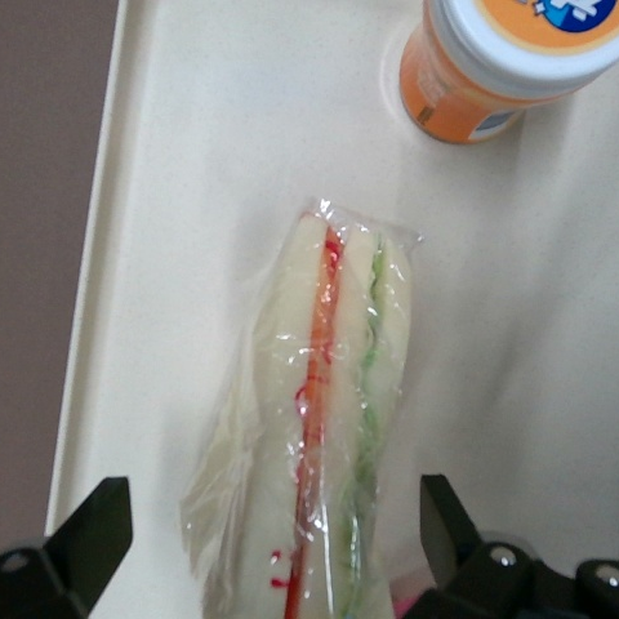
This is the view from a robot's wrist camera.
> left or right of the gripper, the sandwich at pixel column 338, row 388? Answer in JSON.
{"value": "right"}
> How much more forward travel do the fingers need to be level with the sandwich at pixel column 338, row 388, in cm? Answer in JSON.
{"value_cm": 0.8}
